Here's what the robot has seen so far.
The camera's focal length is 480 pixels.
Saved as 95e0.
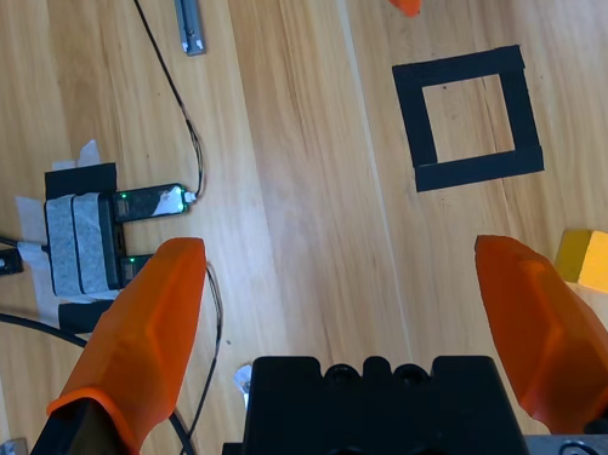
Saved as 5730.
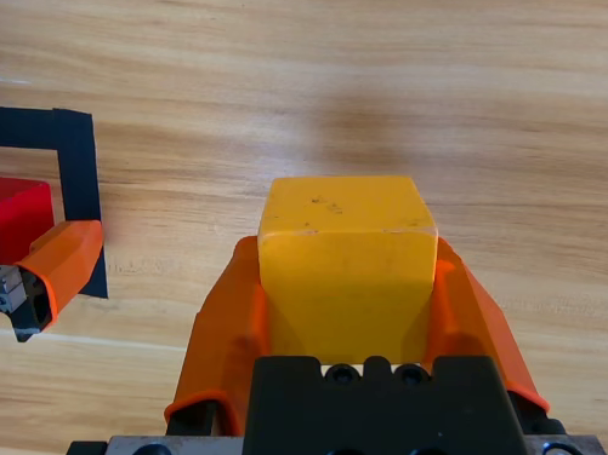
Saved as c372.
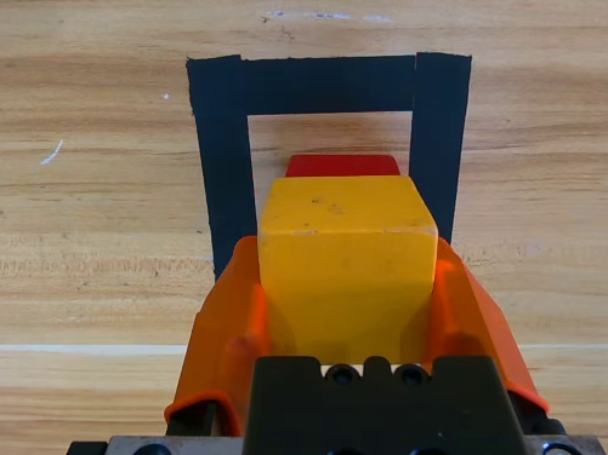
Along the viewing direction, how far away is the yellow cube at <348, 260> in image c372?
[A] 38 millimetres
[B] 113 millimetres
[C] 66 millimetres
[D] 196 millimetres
B
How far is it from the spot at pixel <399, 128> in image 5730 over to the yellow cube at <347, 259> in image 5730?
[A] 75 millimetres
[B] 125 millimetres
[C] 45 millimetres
B
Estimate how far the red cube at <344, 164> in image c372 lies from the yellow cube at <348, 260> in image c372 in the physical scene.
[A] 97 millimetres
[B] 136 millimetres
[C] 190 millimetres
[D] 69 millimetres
D
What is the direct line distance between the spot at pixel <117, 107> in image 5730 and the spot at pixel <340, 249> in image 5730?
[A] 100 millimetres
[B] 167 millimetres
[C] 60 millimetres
B
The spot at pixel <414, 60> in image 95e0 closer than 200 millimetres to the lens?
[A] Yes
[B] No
B
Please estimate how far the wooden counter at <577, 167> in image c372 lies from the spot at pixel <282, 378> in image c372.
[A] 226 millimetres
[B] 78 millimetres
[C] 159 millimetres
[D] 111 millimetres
C
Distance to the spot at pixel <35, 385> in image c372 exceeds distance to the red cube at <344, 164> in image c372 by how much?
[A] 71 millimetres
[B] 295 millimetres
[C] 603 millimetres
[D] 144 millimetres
A
